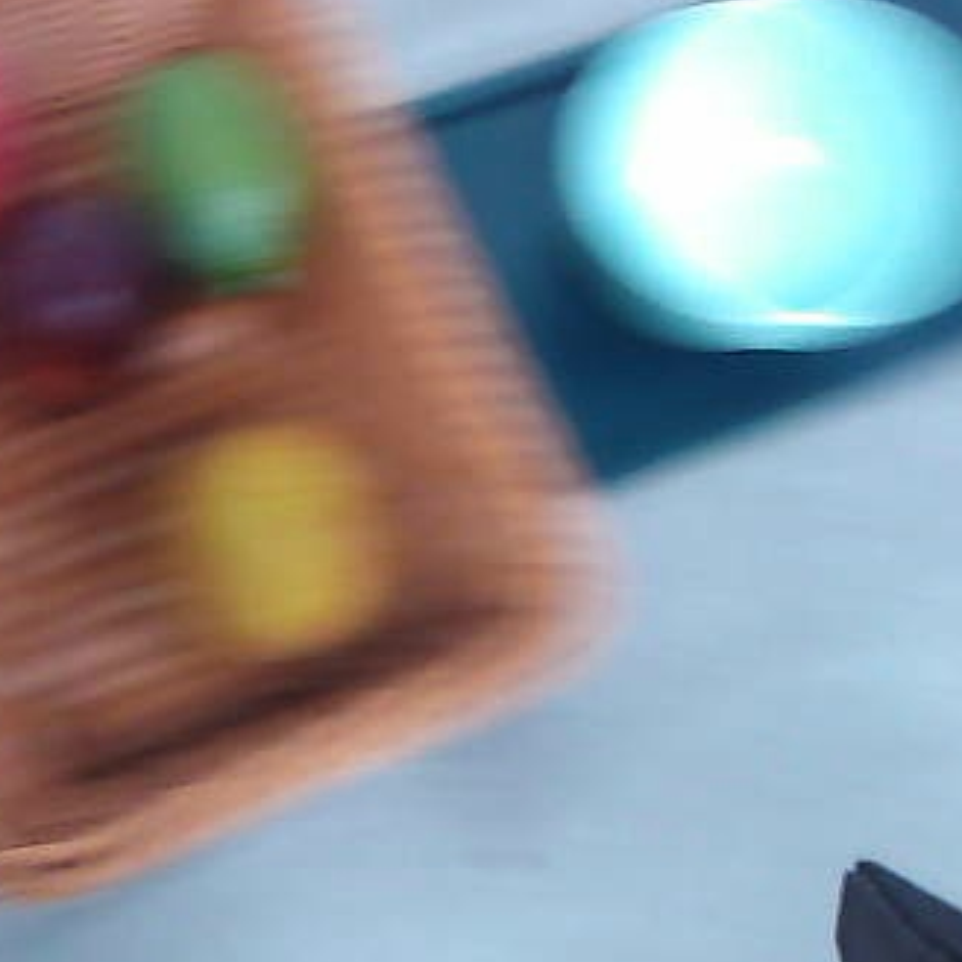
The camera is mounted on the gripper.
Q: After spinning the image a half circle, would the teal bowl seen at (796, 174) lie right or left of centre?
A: left
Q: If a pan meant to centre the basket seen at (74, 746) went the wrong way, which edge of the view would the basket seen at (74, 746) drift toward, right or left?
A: left
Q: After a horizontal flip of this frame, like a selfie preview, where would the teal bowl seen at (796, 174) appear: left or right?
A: left
